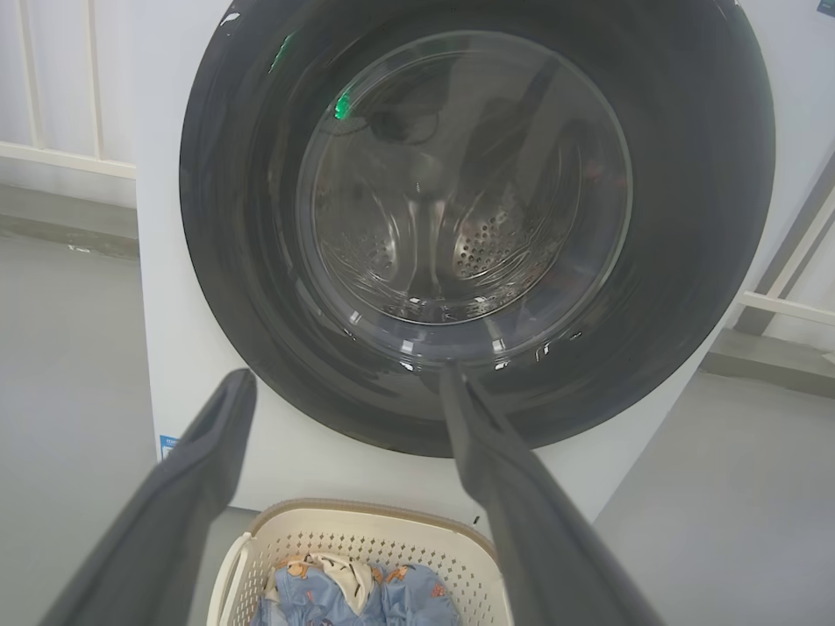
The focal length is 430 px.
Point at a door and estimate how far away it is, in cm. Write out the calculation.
Pixel: (694, 196)
Opposite edges: (184, 226), (762, 226)
Size in pixels = 762 - 184 = 578 px
True size ≈ 47.8 cm
Distance from the camera = focal length × true size / size in pixels = 430 × 47.8 / 578 = 35.6 cm
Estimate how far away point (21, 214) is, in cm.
125.9
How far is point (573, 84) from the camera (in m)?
0.333
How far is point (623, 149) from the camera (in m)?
0.348
